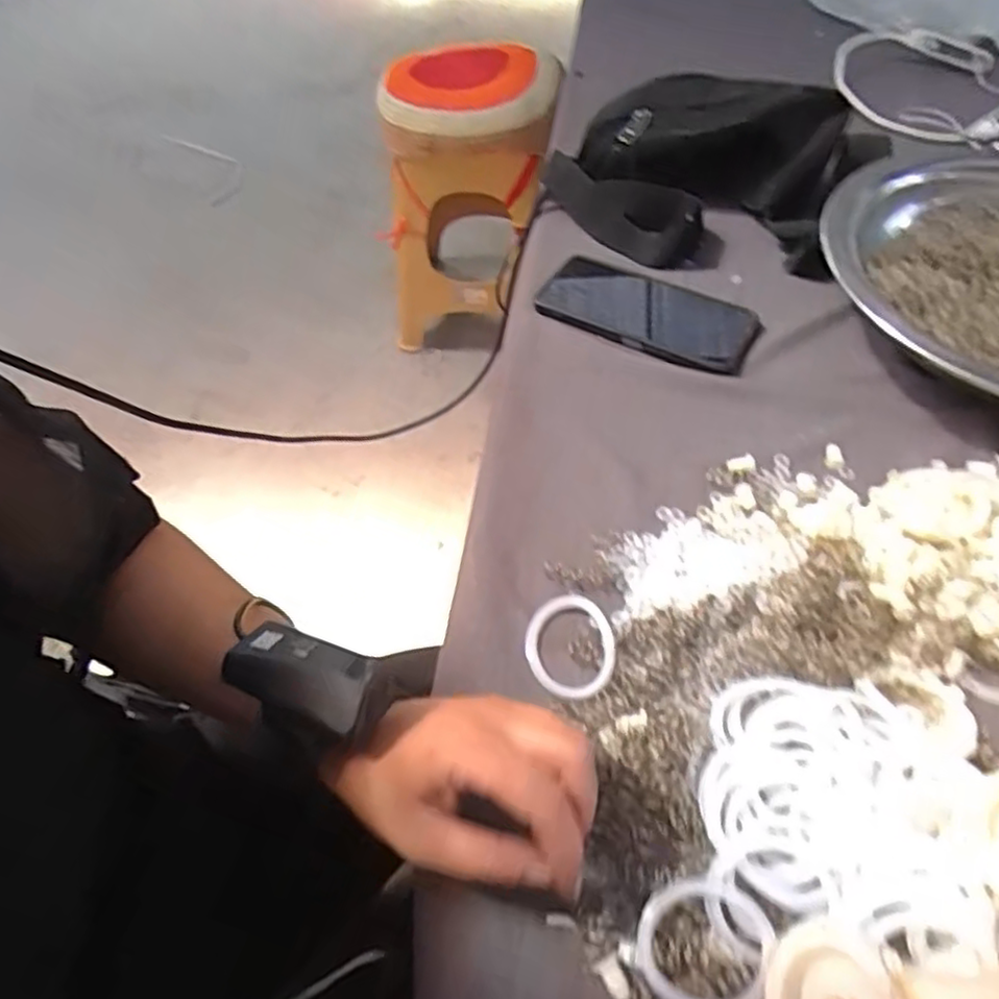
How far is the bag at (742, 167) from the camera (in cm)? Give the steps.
Opposite edges: (589, 125), (890, 154)
Actual size ≈ 26.2 cm
Size in the image = sqrt((890 - 589)^2 + (154 - 125)^2) = 302 px
Focal length ≈ 700 px
Depth = focal length * actual size / size in the image = 700 * 26.2 / 302 = 60.7 cm
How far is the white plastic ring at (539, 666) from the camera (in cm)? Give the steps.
Opposite edges: (570, 593), (569, 701)
Actual size ≈ 5.9 cm
Size in the image = sqrt((570 - 569)^2 + (701 - 593)^2) = 108 px
Depth = focal length * actual size / size in the image = 700 * 5.9 / 108 = 38.2 cm
